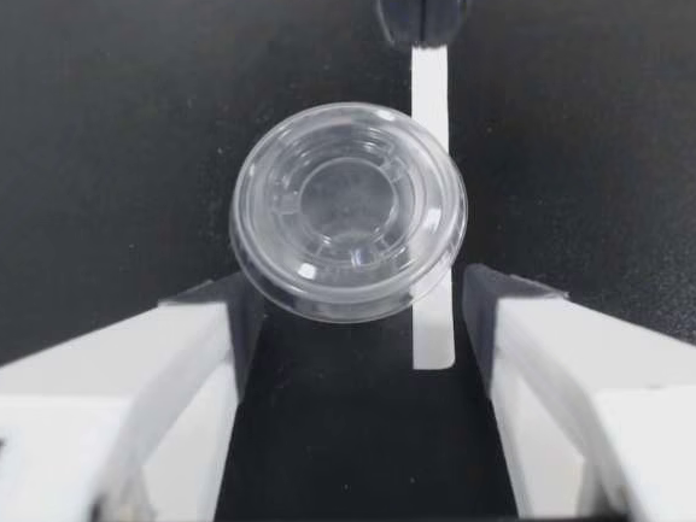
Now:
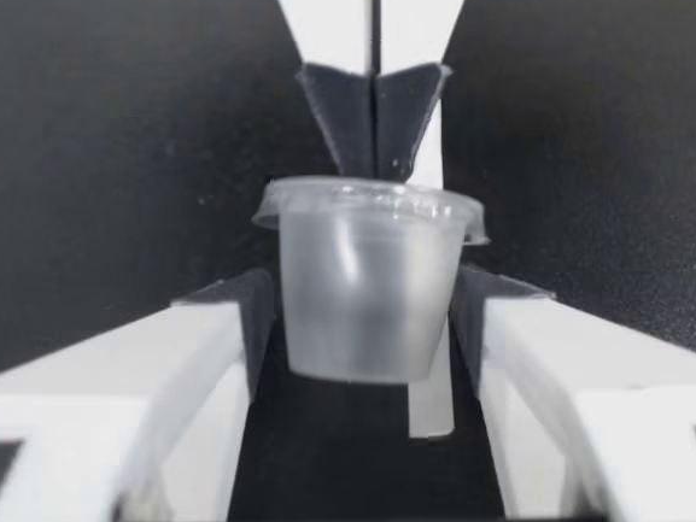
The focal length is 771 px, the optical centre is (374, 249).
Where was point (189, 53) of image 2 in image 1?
[210, 13]
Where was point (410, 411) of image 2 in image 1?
[413, 344]
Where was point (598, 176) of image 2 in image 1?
[594, 134]
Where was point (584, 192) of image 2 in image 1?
[580, 148]
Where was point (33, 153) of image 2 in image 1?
[61, 102]
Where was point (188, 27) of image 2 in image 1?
out of view
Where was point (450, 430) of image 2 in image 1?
[450, 362]
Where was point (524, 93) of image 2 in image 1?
[526, 56]
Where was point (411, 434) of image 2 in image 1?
[414, 365]
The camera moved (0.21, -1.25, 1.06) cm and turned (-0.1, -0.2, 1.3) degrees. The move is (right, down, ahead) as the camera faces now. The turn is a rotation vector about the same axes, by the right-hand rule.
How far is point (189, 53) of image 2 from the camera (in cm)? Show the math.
Same point in image 1: (210, 13)
Lens distortion: small
Corrected for the turn = (210, 13) rotated by (0.1, 0.2, -1.3) degrees = (207, 15)
Shift in y = 15 - 53 = -38 px
Pixels from centre = 15 - 249 = -234 px
Depth = (focal length * move down - pixels from centre * move ahead) / shift = (771 * (-1.25) - (-234) * 1.06) / (-38) = (-963.75 - (-248.04)) / (-38) = -715.71 / (-38) = 18.8 cm
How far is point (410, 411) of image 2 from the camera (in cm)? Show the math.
Same point in image 1: (413, 344)
Lens distortion: small
Corrected for the turn = (413, 344) rotated by (0.1, 0.2, -1.3) degrees = (418, 342)
Shift in y = 342 - 411 = -69 px
Pixels from centre = 342 - 249 = 93 px
Depth = (focal length * move down - pixels from centre * move ahead) / shift = (771 * (-1.25) - 93 * 1.06) / (-69) = (-963.75 - 98.58) / (-69) = -1062.33 / (-69) = 15.4 cm
